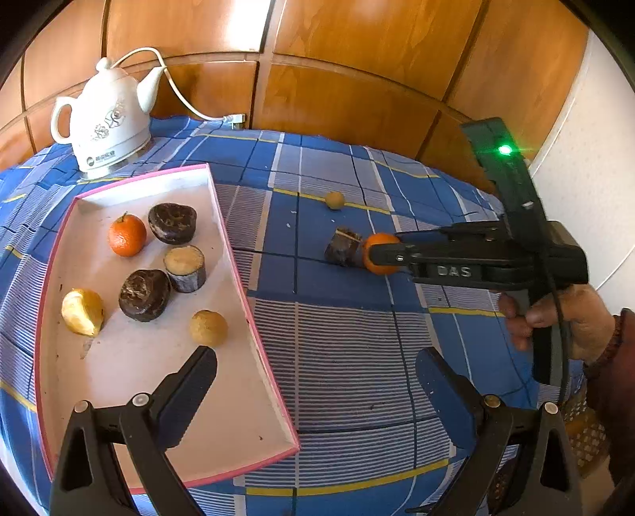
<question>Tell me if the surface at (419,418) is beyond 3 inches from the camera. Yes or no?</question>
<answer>yes</answer>
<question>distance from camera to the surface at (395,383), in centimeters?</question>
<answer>about 18.1 centimeters</answer>
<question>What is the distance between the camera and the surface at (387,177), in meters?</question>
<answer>about 0.396 meters</answer>
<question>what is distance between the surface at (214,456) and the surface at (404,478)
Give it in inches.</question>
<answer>about 5.5 inches</answer>
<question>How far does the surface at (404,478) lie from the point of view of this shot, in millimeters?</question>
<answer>about 131 millimeters</answer>
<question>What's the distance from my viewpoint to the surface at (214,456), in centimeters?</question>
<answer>about 11.7 centimeters</answer>
